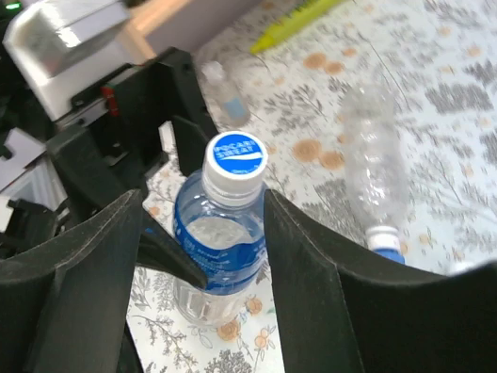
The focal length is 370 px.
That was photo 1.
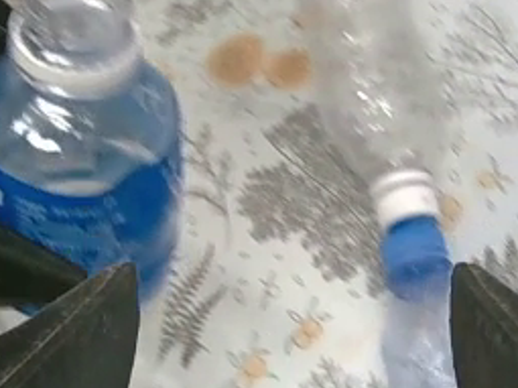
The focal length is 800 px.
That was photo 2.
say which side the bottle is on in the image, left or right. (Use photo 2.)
Left.
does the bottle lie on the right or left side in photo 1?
Right.
